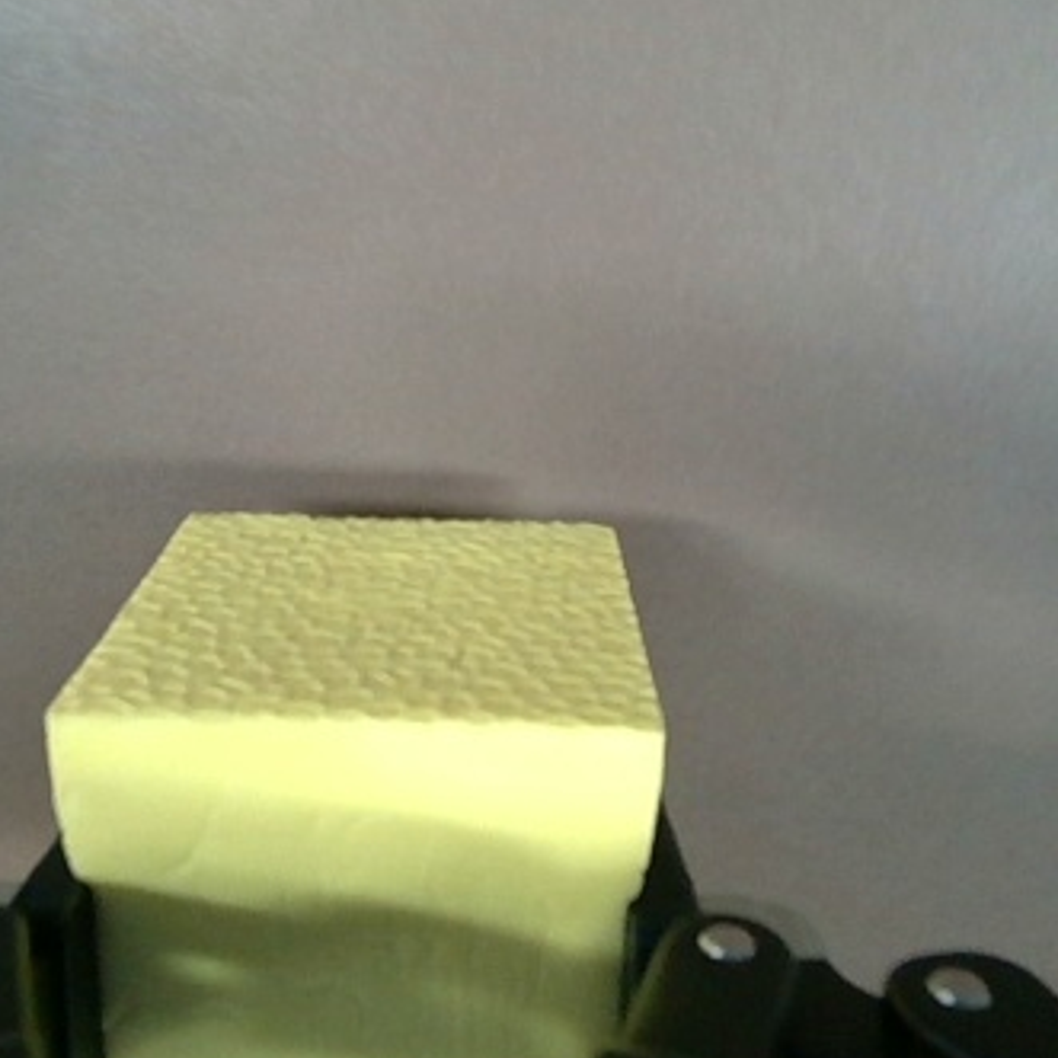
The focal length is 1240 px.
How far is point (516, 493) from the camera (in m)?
0.204
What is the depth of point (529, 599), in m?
0.144
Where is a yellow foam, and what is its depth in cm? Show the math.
Location: (359, 743)
Edge pixels: (62, 832), (650, 832)
Apparent size = 650 - 62 = 588 px
Real size ≈ 5.7 cm
Distance from the camera = focal length · real size / apparent size = 1240 · 5.7 / 588 = 12.0 cm
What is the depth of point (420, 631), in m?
0.135
